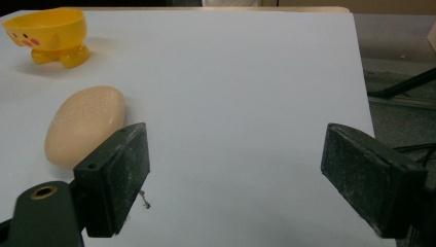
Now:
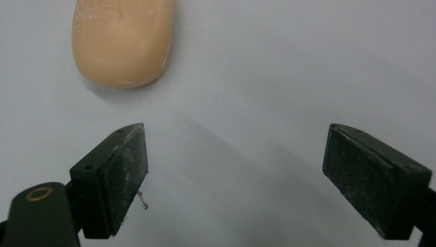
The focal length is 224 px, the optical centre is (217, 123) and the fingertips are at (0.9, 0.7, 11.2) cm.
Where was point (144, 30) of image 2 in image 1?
[100, 121]
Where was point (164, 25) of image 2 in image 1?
[115, 116]
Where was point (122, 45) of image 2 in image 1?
[83, 133]
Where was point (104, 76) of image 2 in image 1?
[67, 157]
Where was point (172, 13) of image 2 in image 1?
[122, 111]
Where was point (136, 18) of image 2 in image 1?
[94, 115]
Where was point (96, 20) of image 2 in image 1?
[65, 122]
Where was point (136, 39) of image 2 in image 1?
[93, 127]
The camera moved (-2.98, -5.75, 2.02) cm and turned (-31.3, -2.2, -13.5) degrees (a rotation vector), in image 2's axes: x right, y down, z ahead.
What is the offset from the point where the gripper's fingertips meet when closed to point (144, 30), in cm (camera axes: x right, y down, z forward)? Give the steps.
Match in image 1: (100, 121)
Lens distortion: small
With the camera's turn undone = (100, 121) rotated by (31.3, 2.2, 13.5) degrees = (108, -48)
Disparity in y = -48 - 30 = -78 px
Pixels from centre = -48 - 123 = -171 px
Depth = (focal length × move down - pixels from centre × move ahead) / disparity = (224 × (-5.75) - (-171) × 2.02) / (-78) = (-1288 - (-345.42)) / (-78) = -942.58 / (-78) = 12.1 cm
Right of the camera = (x - centre x) × depth / focal length = (144 - 217) × 12.1 / 224 = -3.9 cm
Down from the camera = (y - centre y) × depth / focal length = (30 - 123) × 12.1 / 224 = -5.0 cm
From the fingertips = (right, down, depth) - fingertips = (-3.9, -5.0, 12.1) - (0.9, 0.7, 11.2) = (-4.8, -5.7, 0.9) cm
Would closing now pinch that exact spot? no
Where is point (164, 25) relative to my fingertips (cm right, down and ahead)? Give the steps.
Match in image 1: (115, 116)
Lens distortion: small
With the camera's turn undone = (115, 116) rotated by (31.3, 2.2, 13.5) degrees = (125, -51)
Disparity in y = -51 - 25 = -76 px
Pixels from centre = -51 - 123 = -174 px
Depth = (focal length × move down - pixels from centre × move ahead) / disparity = (224 × (-5.75) - (-174) × 2.02) / (-76) = (-1288 - (-351.48)) / (-76) = -936.52 / (-76) = 12.3 cm
Right of the camera = (x - centre x) × depth / focal length = (164 - 217) × 12.3 / 224 = -2.9 cm
Down from the camera = (y - centre y) × depth / focal length = (25 - 123) × 12.3 / 224 = -5.4 cm
From the fingertips = (right, down, depth) - fingertips = (-2.9, -5.4, 12.3) - (0.9, 0.7, 11.2) = (-3.8, -6.1, 1.1) cm
Would closing now pinch that exact spot? no
